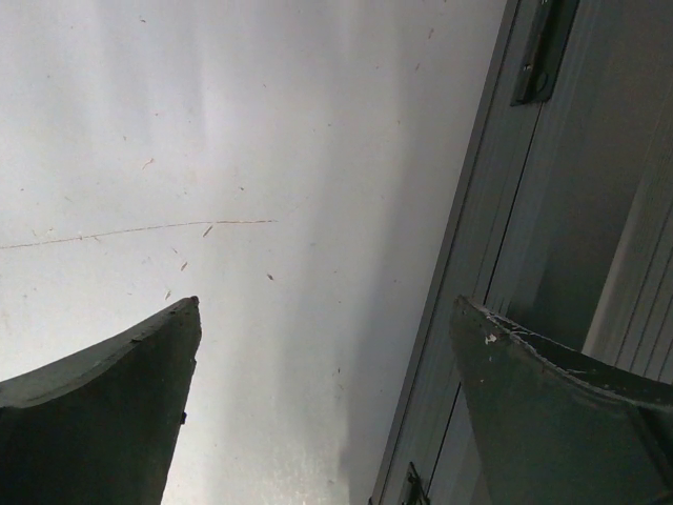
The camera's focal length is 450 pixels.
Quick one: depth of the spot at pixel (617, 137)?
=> around 119 millimeters
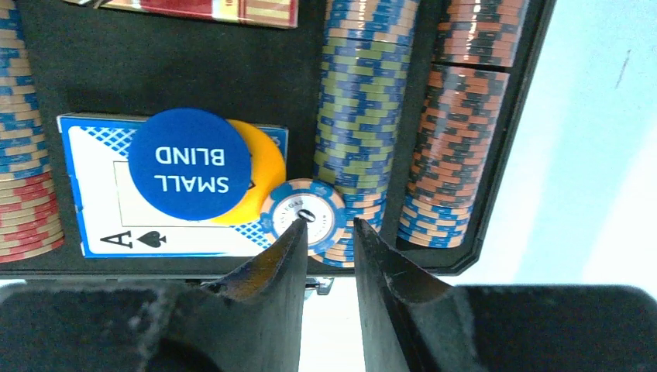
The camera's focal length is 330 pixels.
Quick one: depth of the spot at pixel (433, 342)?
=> around 43 millimeters
